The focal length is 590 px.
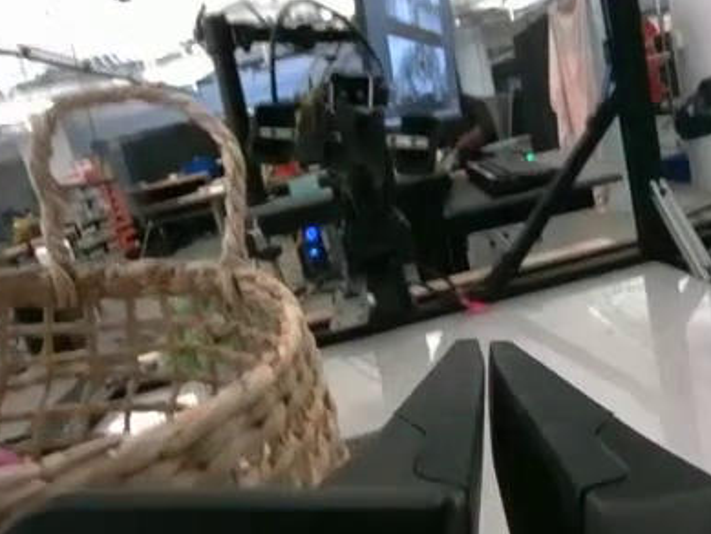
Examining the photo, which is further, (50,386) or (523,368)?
(50,386)

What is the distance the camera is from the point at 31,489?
16.8 centimetres

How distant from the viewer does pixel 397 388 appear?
1.615ft

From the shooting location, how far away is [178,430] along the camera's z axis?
0.627ft

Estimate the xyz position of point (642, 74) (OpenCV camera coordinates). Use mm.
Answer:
(344, -232, 669)

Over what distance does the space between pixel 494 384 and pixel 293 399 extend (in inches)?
6.26

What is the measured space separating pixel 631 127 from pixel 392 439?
73.1cm

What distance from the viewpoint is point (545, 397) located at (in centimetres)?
7.7

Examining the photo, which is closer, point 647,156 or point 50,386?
point 50,386

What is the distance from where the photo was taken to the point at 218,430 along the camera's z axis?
0.201 m

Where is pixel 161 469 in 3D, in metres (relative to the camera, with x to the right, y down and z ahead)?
(-0.057, 0.061, 0.186)

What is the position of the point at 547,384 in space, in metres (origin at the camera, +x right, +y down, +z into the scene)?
(0.027, 0.017, 0.082)

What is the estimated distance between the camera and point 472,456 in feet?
0.208

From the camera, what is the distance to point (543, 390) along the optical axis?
8.0 centimetres

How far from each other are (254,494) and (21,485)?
0.526 feet

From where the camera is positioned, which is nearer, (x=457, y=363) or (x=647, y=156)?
(x=457, y=363)

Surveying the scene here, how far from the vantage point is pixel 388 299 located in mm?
675

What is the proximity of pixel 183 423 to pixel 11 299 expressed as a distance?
0.304 m

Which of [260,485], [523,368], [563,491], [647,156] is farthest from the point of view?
[647,156]

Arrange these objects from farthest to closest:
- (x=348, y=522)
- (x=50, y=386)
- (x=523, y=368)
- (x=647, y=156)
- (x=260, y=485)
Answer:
(x=647, y=156)
(x=50, y=386)
(x=260, y=485)
(x=523, y=368)
(x=348, y=522)

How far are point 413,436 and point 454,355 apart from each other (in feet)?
0.092

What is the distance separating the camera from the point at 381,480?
0.195 feet
